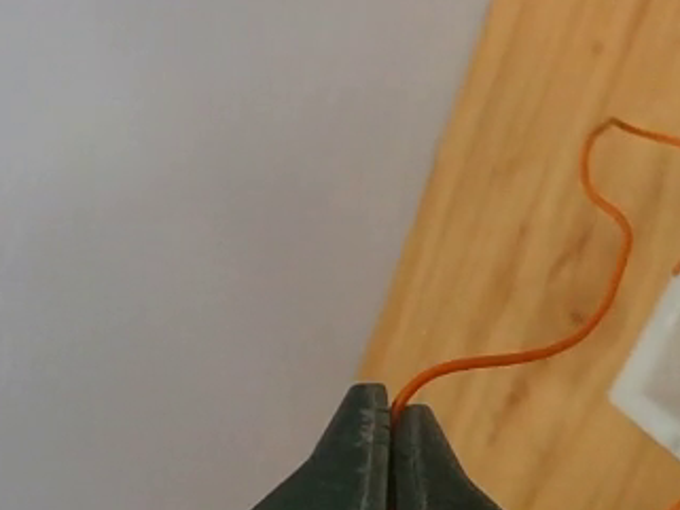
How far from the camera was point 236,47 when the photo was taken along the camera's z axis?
0.490 meters

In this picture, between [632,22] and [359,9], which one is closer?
[632,22]

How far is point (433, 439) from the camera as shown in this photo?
120 millimetres

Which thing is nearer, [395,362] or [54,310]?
[54,310]

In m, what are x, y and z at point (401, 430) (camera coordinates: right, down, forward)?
(0.008, 0.024, 0.124)

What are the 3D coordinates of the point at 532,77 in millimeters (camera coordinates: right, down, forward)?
(110, -101, 520)

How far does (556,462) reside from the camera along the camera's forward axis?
0.462 m

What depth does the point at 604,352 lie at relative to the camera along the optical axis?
0.448m

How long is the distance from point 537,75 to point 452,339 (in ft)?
0.526

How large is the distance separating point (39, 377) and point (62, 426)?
0.113 feet

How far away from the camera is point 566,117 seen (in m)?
0.495

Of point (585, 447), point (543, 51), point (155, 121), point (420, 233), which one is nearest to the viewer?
point (585, 447)

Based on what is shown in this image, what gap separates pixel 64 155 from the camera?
46.5cm

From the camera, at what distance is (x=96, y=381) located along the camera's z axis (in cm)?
51.7

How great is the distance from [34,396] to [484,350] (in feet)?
0.814

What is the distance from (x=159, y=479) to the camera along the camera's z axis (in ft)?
1.838

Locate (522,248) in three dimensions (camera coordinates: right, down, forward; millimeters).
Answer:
(102, -3, 505)

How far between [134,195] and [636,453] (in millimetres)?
286

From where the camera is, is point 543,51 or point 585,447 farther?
point 543,51

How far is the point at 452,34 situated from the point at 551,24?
65 millimetres

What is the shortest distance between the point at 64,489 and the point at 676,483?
0.338m

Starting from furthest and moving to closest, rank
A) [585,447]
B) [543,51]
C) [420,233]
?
[420,233]
[543,51]
[585,447]

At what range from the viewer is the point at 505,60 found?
542 millimetres
